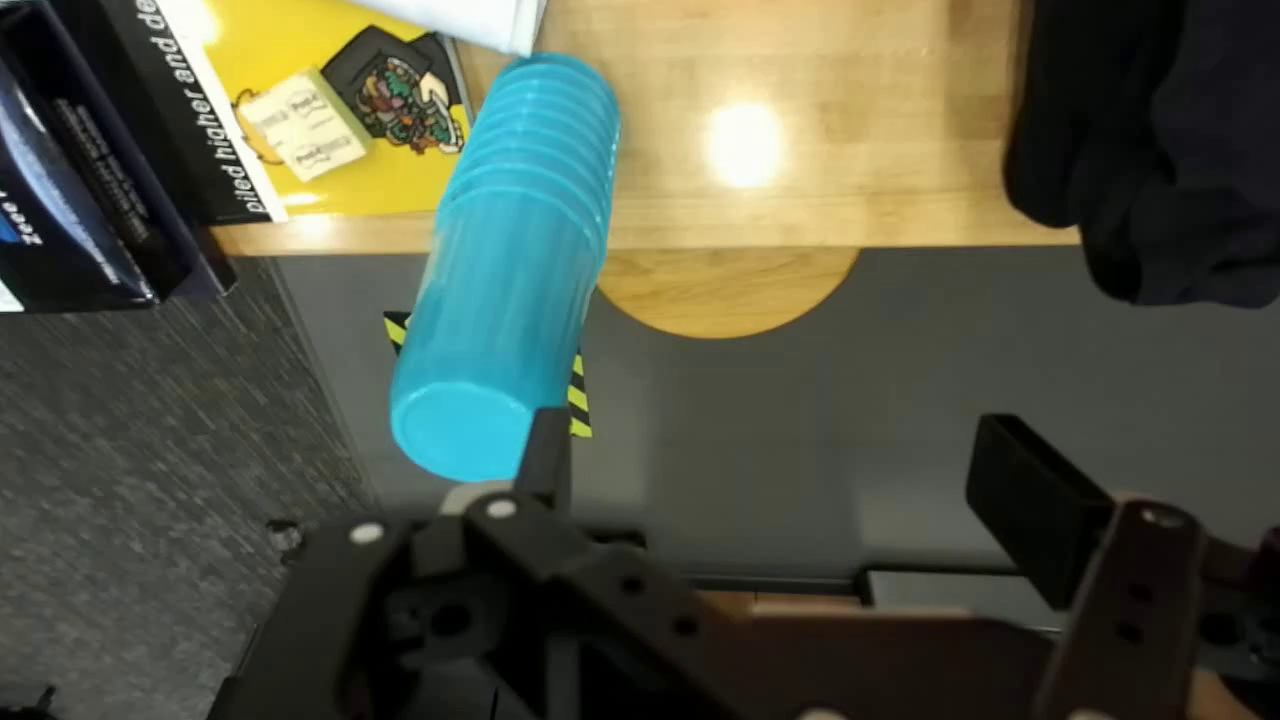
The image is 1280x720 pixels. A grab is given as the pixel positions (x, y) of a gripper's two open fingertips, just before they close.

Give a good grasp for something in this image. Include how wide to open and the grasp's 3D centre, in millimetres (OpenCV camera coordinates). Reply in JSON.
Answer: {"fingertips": [[267, 49], [364, 181]], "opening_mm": 83, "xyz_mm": [-180, -135, 411]}

